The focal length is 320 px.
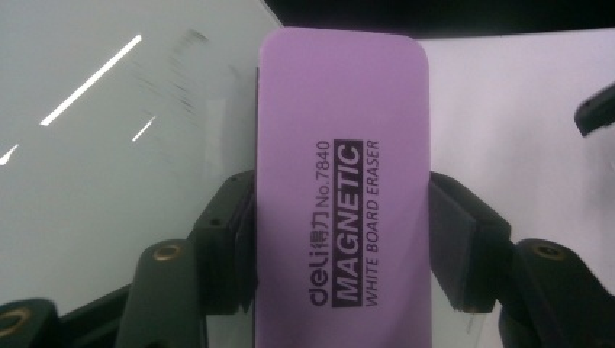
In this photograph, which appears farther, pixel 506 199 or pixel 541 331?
pixel 506 199

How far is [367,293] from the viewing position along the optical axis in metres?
0.086

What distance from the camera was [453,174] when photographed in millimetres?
286

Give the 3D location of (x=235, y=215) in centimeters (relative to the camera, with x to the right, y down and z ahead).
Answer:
(-1.7, 1.0, 7.5)

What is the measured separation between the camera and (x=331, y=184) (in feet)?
0.288

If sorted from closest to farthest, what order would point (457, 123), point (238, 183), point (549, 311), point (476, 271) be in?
point (549, 311) → point (476, 271) → point (238, 183) → point (457, 123)

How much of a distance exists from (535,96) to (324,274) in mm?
330

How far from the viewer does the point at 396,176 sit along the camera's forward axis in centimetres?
9.0

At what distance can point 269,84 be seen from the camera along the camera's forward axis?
8.7 cm

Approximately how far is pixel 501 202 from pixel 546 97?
13.1cm

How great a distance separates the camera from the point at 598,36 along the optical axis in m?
0.326

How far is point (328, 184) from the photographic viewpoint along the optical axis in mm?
88

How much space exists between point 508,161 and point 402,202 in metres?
0.238

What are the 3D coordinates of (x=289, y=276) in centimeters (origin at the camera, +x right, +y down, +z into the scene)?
(-0.5, 2.8, 8.5)

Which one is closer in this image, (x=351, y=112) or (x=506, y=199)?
(x=351, y=112)

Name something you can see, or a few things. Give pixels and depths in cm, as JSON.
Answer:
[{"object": "purple magnetic whiteboard eraser", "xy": [341, 189], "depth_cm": 8.8}]

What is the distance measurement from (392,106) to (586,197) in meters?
0.236

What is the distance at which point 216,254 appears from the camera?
0.070m
